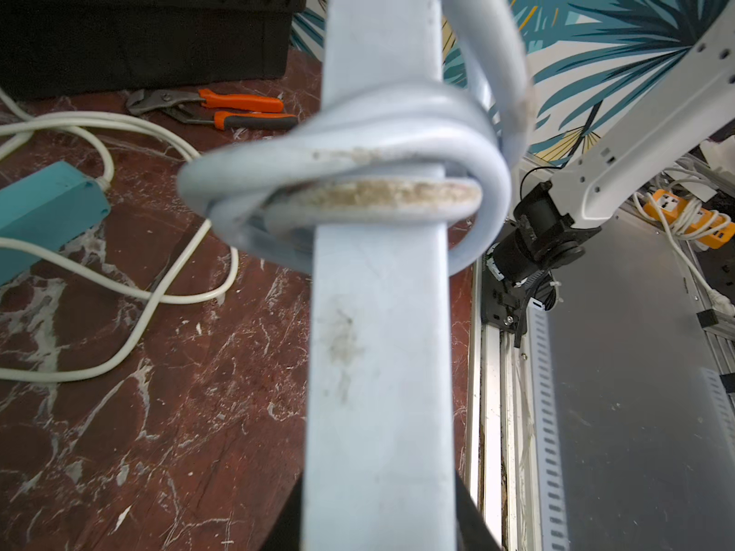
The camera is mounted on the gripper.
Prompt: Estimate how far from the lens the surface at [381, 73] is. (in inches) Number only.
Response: 2.5

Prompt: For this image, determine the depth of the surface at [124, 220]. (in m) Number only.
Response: 0.337

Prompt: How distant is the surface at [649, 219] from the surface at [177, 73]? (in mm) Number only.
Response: 965

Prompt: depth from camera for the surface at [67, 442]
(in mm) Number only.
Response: 249

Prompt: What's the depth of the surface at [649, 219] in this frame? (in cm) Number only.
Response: 69.9

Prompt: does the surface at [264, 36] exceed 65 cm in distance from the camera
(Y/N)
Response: N.

